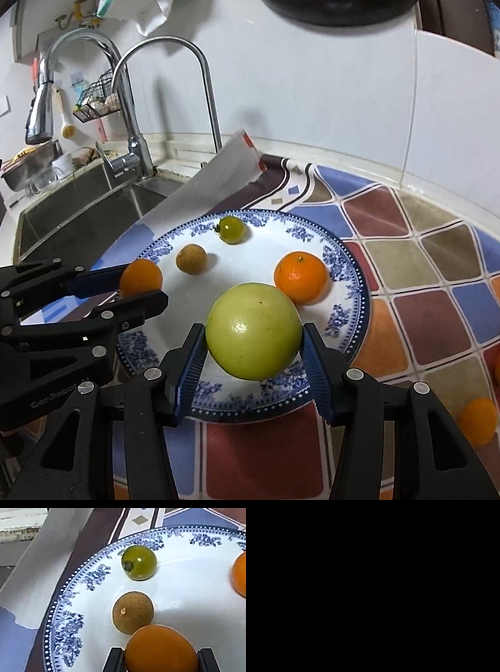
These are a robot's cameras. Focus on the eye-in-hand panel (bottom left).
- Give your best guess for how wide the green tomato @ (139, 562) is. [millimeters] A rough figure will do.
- The real width of the green tomato @ (139, 562) is roughly 27 millimeters.
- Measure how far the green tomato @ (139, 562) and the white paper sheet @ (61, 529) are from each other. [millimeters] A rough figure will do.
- In the real scene, the green tomato @ (139, 562) and the white paper sheet @ (61, 529) are separated by 86 millimeters, point to point.
